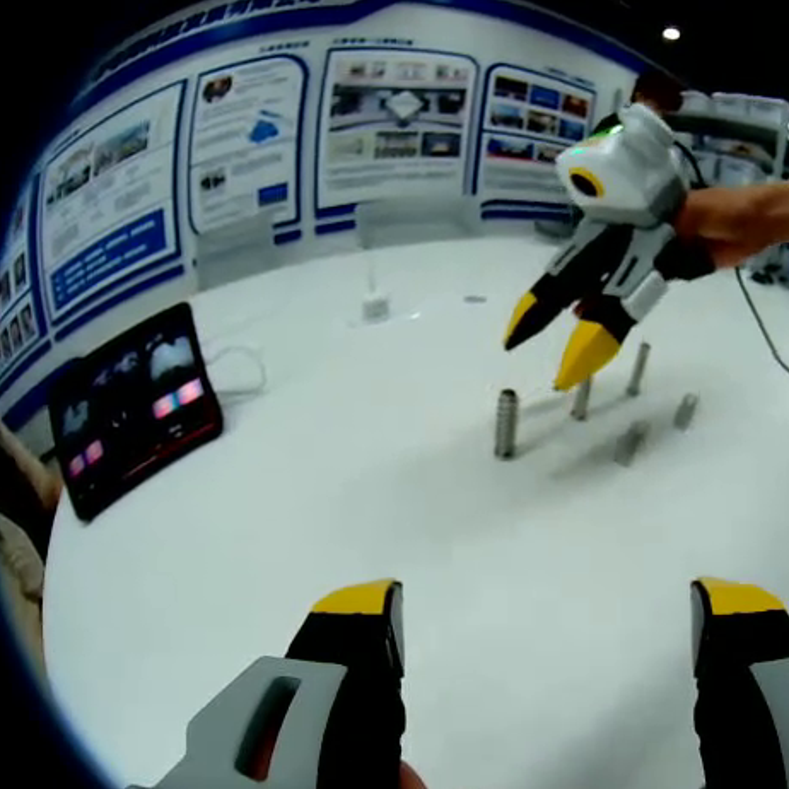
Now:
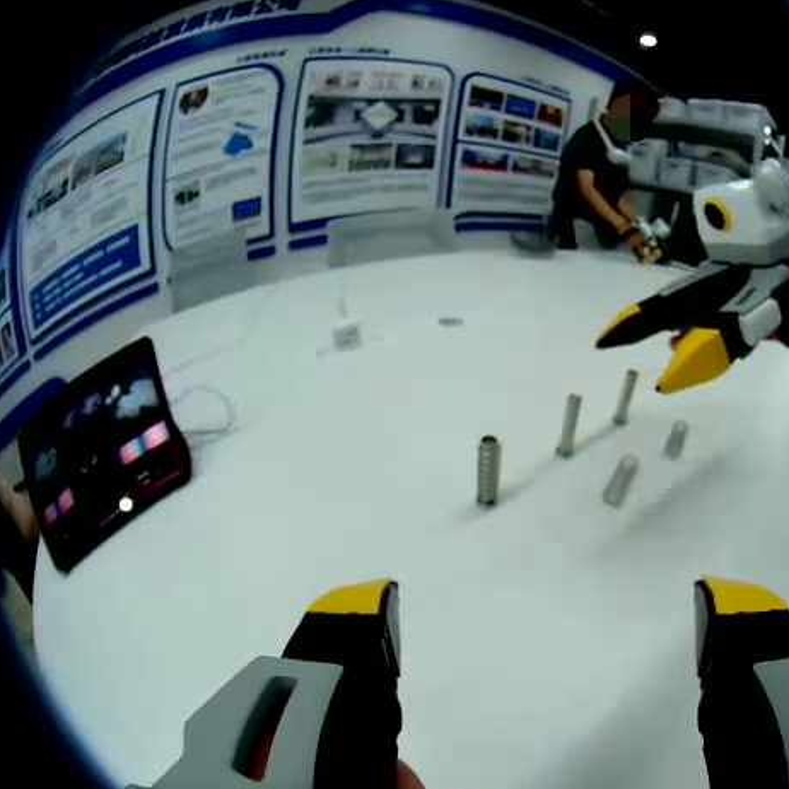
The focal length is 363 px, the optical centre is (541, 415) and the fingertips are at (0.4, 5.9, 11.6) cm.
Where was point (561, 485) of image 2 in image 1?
[574, 444]
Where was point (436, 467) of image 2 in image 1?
[457, 423]
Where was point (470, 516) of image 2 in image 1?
[488, 466]
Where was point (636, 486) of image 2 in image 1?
[645, 449]
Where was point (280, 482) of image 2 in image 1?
[309, 435]
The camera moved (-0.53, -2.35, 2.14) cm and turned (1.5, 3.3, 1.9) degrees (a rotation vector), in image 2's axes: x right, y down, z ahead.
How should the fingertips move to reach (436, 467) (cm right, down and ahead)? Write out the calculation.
Match in image 1: (457, 423)
Lens distortion: small
Corrected for the turn = (457, 423) rotated by (-1.5, -3.3, -1.9) degrees = (435, 436)
Shift in y = 436 - 467 = -31 px
Pixels from centre = 436 - 415 = 21 px
Depth = (focal length * move down - pixels from centre * move ahead) / shift = (363 * (-2.35) - 21 * 2.14) / (-31) = (-853.05 - 44.94) / (-31) = -897.99 / (-31) = 29.0 cm
Right of the camera ~ -8.7 cm
Down from the camera ~ 4.2 cm
Offset = (right, down, depth) - fingertips = (-8.7, 4.2, 29.0) - (0.4, 5.9, 11.6) = (-9.1, -1.7, 17.4) cm
Between the fingers? no
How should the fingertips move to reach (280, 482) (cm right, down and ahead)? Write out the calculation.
Match in image 1: (309, 435)
Lens distortion: too large to triangulate
Estimated depth ~ 23.5 cm
Right of the camera ~ -21.1 cm
Down from the camera ~ 5.4 cm
Offset = (right, down, depth) - fingertips = (-21.1, 5.4, 23.5) - (0.4, 5.9, 11.6) = (-21.5, -0.5, 11.9) cm
Between the fingers? no
